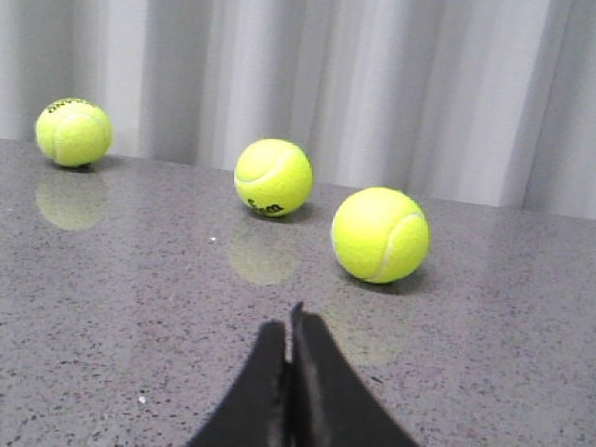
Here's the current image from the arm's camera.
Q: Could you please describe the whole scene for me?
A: Three bright yellow-green tennis balls sit spread out on a shiny, speckled grey surface, with faint reflections below them. Behind them is a pale grey backdrop with vertical folds or ridges. A dark, blurry, pointed shape, likely the gripper, reaches in from the bottom of the view.
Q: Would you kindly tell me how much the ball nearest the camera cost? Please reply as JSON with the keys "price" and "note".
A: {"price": null, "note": "I'm sorry, but the price of the ball can't be told from this photo."}
Q: Estimate, in the real 3D scene, the distance from the surface at <0, 154> to the surface at <403, 210>. Report lengths in centimetres. A rough figure will do.
A: 42 centimeters
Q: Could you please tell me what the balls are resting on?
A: The balls are resting on a shiny, speckled grey surface.
Q: Range to the ball @ <380, 234>? Report lengths in centimetres. A rough figure will do.
A: 40 centimeters
Q: Quick one: depth of the surface at <61, 302>? Report lengths in centimetres. A rough figure will do.
A: 35 centimeters
